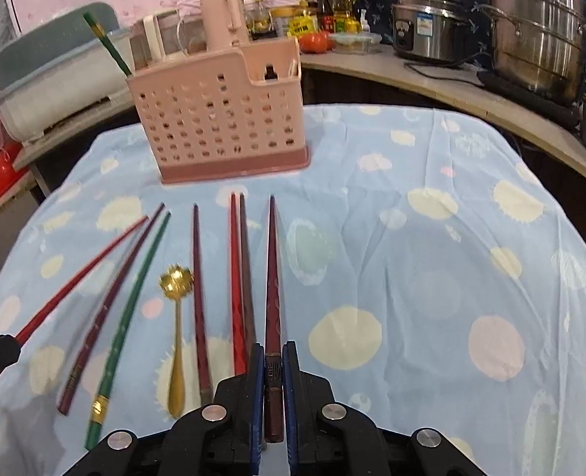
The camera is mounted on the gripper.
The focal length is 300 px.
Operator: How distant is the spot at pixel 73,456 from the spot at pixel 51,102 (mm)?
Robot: It comes to 777 millimeters.
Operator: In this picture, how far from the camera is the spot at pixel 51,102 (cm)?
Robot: Around 52.3 centimeters.
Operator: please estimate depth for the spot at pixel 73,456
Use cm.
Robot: Estimated at 12.0 centimeters.
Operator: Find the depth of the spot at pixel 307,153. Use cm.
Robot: I'd say 36.6 centimeters.
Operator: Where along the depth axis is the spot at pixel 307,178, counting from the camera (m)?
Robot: The spot at pixel 307,178 sits about 0.322 meters away.
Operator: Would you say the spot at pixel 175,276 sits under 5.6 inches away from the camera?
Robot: no
